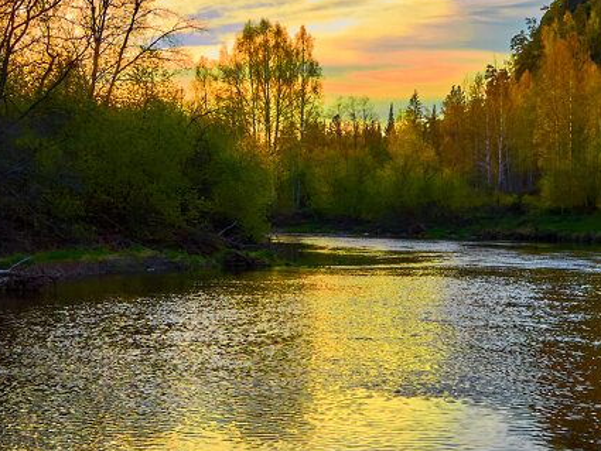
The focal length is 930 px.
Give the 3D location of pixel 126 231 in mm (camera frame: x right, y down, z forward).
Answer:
(-9215, 297, 48155)

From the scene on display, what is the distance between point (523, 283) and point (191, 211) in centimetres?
1924

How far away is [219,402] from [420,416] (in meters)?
3.35

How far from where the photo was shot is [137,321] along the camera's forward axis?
25755 mm

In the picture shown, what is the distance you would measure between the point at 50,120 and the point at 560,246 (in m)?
36.9

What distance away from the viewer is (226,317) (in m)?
27.3

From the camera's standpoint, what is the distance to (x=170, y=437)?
531 inches

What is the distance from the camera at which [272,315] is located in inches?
1098

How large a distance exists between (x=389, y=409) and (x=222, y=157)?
126 ft

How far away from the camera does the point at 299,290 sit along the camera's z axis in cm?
3585

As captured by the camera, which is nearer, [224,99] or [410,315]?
[410,315]

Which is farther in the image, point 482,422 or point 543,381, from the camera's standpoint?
point 543,381

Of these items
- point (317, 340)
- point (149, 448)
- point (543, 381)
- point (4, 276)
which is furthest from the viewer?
point (4, 276)

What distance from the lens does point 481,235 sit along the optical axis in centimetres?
8176

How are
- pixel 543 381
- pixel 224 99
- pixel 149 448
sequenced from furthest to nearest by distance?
pixel 224 99
pixel 543 381
pixel 149 448

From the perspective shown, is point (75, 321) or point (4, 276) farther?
point (4, 276)

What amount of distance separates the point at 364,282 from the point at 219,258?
40.3 feet

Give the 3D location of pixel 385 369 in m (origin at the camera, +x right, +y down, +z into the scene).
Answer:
(1.66, 2.97, 19.52)

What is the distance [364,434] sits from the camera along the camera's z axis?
46.8ft

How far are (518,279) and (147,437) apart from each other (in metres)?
29.4

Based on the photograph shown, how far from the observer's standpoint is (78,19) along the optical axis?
49.5 metres

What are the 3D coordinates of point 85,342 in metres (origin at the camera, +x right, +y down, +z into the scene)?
(-5.18, 2.82, 21.78)

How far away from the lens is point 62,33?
47419 millimetres
